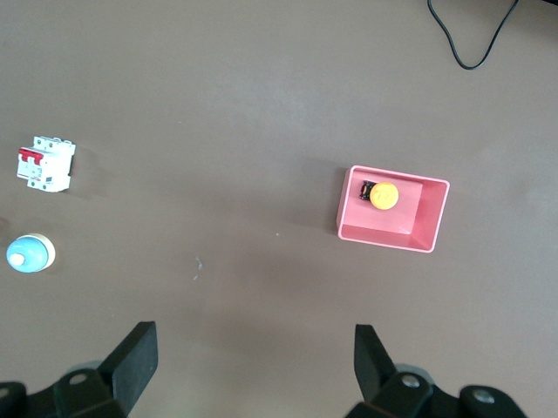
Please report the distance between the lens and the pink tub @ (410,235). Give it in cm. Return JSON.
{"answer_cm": 56.1}

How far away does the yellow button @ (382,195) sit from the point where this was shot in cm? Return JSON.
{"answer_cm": 46.8}

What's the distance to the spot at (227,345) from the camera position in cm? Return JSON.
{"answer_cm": 60.0}

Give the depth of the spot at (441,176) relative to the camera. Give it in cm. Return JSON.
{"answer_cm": 54.9}

